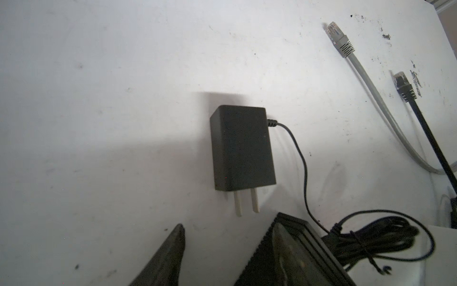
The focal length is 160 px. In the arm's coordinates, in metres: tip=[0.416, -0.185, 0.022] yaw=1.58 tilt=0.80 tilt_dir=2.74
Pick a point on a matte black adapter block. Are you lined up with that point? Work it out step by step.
Matte black adapter block: pixel (242, 148)
Where the gripper would land if lowered straight down: (217, 226)
Gap right in the picture ≈ 0.006 m
Gap up in the picture ≈ 0.045 m
Picture right, in the arm's axes = (cos(yaw), sin(yaw)) = (cos(1.58), sin(1.58)) = (-0.009, 1.000)
Picture up, in the arm's axes = (-sin(yaw), cos(yaw)) = (-1.000, -0.009)
Move = gap right * picture right + gap up * picture up = 0.006 * (-0.009, 1.000) + 0.045 * (-1.000, -0.009) = (-0.045, 0.006) m
Goal = tip + move = (0.416, -0.185) + (-0.045, 0.006) = (0.371, -0.179) m
Length of the move = sqrt((-0.045)^2 + 0.006^2) = 0.045 m
Lined up (within 0.02 m)? 0.045 >= 0.02, so no
